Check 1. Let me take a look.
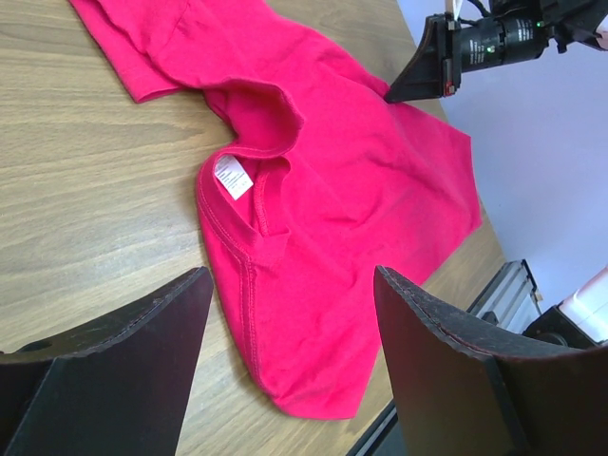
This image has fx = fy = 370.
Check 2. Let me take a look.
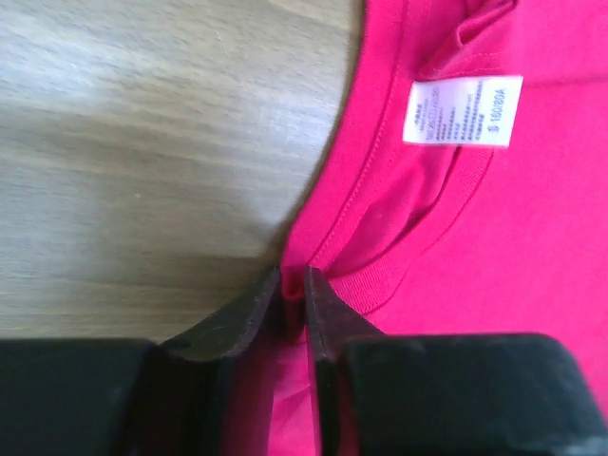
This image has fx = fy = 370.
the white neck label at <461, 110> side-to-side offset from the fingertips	right by 6.4 cm
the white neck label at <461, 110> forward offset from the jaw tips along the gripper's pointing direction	4.1 cm
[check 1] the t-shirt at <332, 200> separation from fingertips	24.7 cm
